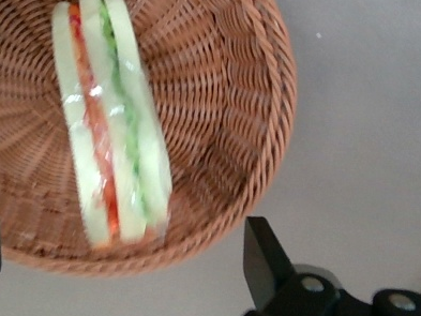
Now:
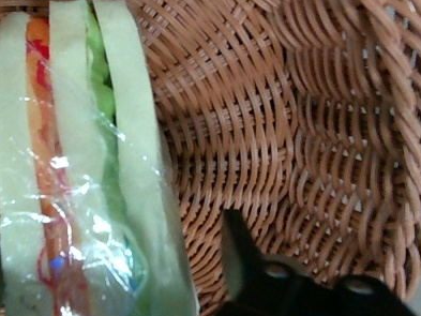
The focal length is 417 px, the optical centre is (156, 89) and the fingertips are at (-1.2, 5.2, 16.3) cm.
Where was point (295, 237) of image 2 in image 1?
[232, 129]
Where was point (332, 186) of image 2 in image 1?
[247, 91]
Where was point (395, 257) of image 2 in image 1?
[270, 132]
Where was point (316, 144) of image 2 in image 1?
[236, 67]
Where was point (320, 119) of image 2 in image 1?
[236, 52]
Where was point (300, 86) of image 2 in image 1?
[224, 34]
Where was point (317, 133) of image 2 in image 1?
[236, 59]
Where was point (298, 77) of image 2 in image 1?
[222, 30]
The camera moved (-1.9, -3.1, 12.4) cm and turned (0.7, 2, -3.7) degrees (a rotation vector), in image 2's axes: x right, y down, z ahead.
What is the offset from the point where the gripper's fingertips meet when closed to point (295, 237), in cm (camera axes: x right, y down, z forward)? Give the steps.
In image 1: (232, 129)
Lens distortion: small
Without the rotation = (232, 129) rotated by (-0.7, -2, 3.7) degrees = (214, 138)
Shift in y = 138 - 237 = -99 px
Pixels from centre = 138 - 89 = 49 px
Depth = (focal length * move down - pixels from centre * move ahead) / shift = (417 * (-3.1) - 49 * 12.4) / (-99) = (-1292.7 - 607.6) / (-99) = -1900.3 / (-99) = 19.2 cm
Right of the camera = (x - centre x) * depth / focal length = (295 - 156) * 19.2 / 417 = 6.4 cm
Down from the camera = (y - centre y) * depth / focal length = (237 - 89) * 19.2 / 417 = 6.8 cm
Offset = (right, down, depth) - fingertips = (6.4, 6.8, 19.2) - (-1.2, 5.2, 16.3) = (7.6, 1.6, 2.9) cm
Would the fingertips close on that exact spot? no
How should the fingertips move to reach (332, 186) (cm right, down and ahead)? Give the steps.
In image 1: (247, 91)
Lens distortion: small
Without the rotation = (247, 91) rotated by (-0.7, -2, 3.7) degrees = (231, 101)
Shift in x = 231 - 332 = -101 px
Pixels from centre = 231 - 156 = 75 px
Depth = (focal length * move right - pixels from centre * move ahead) / shift = (417 * (-1.9) - 75 * 12.4) / (-101) = (-792.3 - 930) / (-101) = -1722.3 / (-101) = 17.1 cm
Right of the camera = (x - centre x) * depth / focal length = (332 - 156) * 17.1 / 417 = 7.2 cm
Down from the camera = (y - centre y) * depth / focal length = (186 - 89) * 17.1 / 417 = 4.0 cm
Offset = (right, down, depth) - fingertips = (7.2, 4.0, 17.1) - (-1.2, 5.2, 16.3) = (8.4, -1.2, 0.8) cm
Would the fingertips close on that exact spot? no
